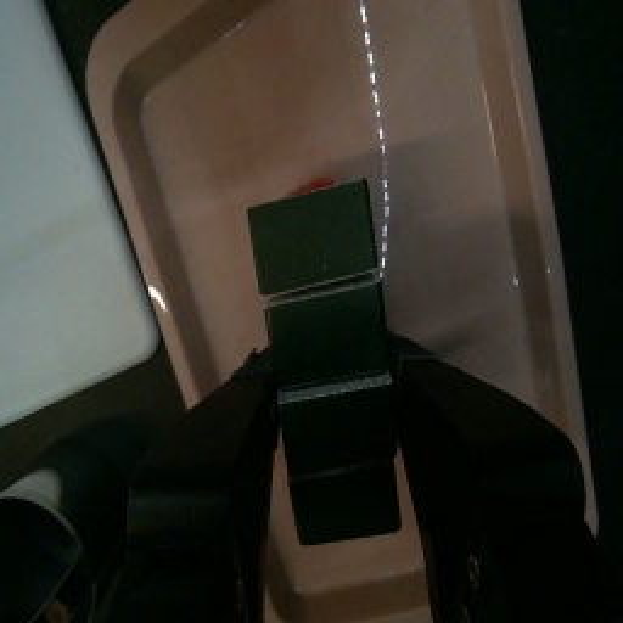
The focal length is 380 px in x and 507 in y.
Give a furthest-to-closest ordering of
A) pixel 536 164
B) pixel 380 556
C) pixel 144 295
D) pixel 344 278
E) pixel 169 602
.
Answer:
pixel 380 556
pixel 144 295
pixel 536 164
pixel 344 278
pixel 169 602

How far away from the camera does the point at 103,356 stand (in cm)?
16.7

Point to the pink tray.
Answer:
(463, 222)

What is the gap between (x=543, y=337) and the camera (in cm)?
15.4

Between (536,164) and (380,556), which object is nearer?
(536,164)

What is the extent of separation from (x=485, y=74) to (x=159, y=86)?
0.411 feet

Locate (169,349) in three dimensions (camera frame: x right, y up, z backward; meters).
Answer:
(-0.061, -0.012, -0.160)

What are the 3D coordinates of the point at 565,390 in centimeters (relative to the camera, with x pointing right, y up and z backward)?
(10.3, -2.4, -15.4)

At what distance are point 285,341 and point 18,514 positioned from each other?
0.14 meters

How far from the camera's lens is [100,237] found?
0.16m

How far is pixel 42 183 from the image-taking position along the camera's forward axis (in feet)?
0.51

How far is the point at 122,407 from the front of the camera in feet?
0.57

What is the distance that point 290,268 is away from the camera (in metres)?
0.10

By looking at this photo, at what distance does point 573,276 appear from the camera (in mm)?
157

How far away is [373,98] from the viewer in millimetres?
147

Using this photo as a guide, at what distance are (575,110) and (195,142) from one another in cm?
14.9

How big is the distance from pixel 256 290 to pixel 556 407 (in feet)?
0.43

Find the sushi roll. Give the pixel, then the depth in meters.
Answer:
(317, 281), 0.103 meters

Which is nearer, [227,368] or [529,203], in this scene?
[529,203]
